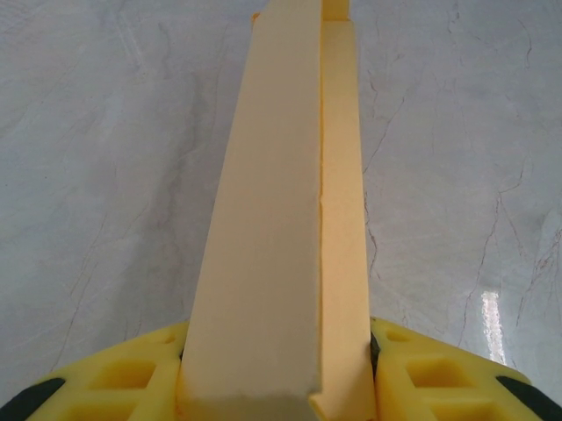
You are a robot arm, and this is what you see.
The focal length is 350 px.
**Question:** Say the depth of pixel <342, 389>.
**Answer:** Pixel <342, 389> sits about 0.062 m away.

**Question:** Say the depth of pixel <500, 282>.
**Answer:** Pixel <500, 282> sits about 0.182 m away.

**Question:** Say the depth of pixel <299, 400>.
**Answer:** Pixel <299, 400> sits about 0.064 m away.

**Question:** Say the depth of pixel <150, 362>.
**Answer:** Pixel <150, 362> sits about 0.068 m away.

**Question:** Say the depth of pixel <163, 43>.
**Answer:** Pixel <163, 43> sits about 0.323 m away.

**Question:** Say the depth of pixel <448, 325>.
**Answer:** Pixel <448, 325> sits about 0.170 m away.

